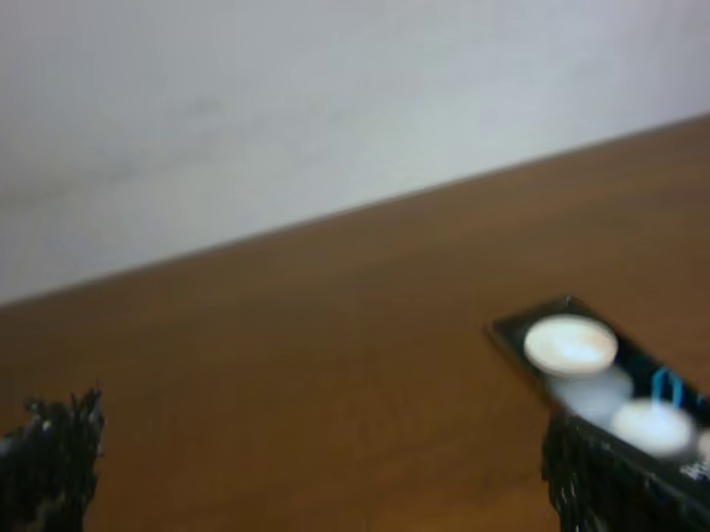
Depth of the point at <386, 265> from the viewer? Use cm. 49.7 cm
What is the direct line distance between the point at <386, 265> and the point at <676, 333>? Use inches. 9.9 in
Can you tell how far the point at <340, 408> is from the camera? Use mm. 342 mm
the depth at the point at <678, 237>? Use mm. 435 mm
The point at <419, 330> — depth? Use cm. 39.8 cm
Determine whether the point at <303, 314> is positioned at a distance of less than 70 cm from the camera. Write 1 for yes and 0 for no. 1
